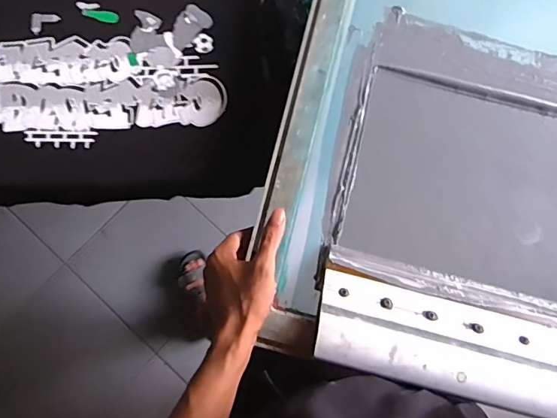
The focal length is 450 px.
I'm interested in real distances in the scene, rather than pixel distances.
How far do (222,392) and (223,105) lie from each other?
13.85 inches

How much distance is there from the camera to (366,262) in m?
0.526

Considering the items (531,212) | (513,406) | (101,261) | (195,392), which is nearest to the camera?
(195,392)

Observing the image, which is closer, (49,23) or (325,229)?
(325,229)

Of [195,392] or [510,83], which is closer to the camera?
[195,392]

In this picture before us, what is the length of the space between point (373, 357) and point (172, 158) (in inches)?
13.63

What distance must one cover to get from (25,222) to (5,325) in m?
0.458

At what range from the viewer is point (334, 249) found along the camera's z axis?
525 millimetres

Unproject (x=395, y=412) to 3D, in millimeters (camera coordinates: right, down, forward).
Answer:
(101, 176, 404)

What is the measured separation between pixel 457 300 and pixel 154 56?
48.3cm

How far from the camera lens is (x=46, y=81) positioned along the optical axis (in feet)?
1.917

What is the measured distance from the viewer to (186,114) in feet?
1.924

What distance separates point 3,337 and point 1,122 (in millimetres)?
1439

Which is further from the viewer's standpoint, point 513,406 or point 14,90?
point 14,90

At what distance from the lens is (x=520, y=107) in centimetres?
56.2

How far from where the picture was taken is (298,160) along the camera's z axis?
0.520 meters

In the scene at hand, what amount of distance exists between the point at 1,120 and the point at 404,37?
20.64 inches

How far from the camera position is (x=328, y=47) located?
542mm

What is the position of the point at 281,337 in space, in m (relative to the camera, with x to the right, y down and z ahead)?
(0.003, 0.136, 0.492)

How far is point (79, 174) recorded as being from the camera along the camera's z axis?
1.936 feet

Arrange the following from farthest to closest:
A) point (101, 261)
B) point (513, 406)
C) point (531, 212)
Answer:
1. point (101, 261)
2. point (531, 212)
3. point (513, 406)

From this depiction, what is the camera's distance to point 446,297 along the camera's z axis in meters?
0.513

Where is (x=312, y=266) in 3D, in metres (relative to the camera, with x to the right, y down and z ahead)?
(0.039, 0.065, 0.527)
